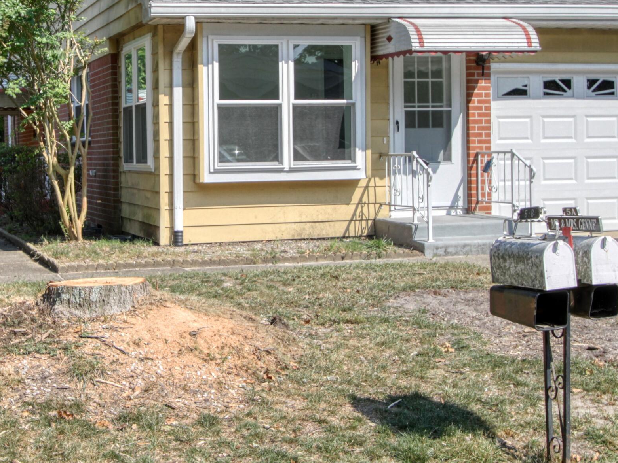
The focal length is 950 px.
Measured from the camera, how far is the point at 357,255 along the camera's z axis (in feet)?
34.1

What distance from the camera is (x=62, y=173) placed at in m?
11.4

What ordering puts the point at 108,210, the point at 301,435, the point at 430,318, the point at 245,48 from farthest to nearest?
the point at 108,210 → the point at 245,48 → the point at 430,318 → the point at 301,435

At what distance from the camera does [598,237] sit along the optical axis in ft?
14.8

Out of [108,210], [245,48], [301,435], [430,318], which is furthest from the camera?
[108,210]

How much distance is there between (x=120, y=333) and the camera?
566cm

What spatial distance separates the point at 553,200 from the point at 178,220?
4.91 metres

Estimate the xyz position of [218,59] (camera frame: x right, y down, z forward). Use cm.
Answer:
(-104, -197, 1073)

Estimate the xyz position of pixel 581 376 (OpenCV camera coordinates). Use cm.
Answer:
(158, 84, 582)

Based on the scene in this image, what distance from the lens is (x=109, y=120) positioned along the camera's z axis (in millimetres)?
13249

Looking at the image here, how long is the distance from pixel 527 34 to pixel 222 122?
3.63 meters

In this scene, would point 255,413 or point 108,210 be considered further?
point 108,210

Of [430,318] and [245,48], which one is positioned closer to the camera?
[430,318]

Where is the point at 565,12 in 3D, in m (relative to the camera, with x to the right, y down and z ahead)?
(3.06, -2.64, 11.65)

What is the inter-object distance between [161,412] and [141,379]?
37 centimetres

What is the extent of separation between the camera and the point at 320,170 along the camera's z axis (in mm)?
11200

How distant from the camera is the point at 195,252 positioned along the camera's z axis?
10.5m

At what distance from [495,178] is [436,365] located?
6622mm

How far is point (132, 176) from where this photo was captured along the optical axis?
12.3 meters

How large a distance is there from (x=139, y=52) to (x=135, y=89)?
1.62ft

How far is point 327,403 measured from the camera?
5.24m

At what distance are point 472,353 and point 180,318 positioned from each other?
190cm

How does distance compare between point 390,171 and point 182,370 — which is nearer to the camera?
point 182,370
